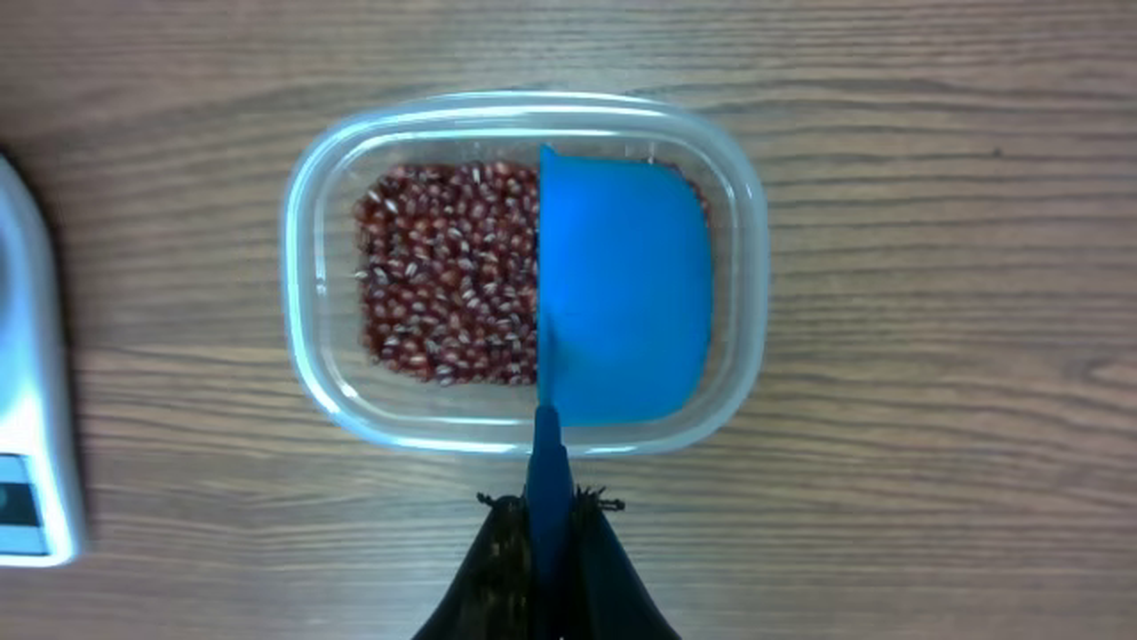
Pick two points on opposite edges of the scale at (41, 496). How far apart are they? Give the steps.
Physical span: about 16.7 cm
Edges: (41, 219), (41, 566)
Apparent span = 566 - 219 = 347 px
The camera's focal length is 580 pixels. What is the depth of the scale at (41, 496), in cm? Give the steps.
Depth = focal length * physical span / apparent span = 580 * 16.7 / 347 = 27.9 cm
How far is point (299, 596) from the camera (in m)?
0.289
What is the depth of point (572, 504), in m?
0.086
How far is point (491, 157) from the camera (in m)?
0.212
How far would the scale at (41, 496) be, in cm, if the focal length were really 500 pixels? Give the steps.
Depth = focal length * physical span / apparent span = 500 * 16.7 / 347 = 24.1 cm
